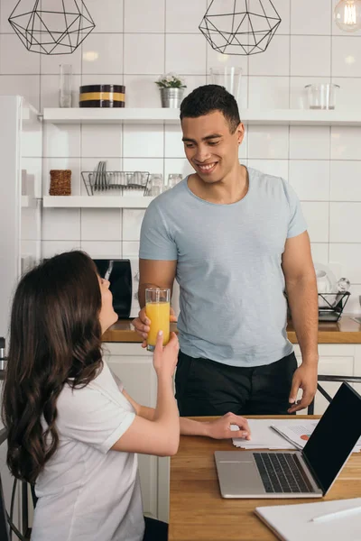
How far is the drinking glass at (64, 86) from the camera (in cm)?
330.9
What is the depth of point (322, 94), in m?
3.27
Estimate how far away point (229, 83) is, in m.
3.21
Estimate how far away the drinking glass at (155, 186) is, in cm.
331.2
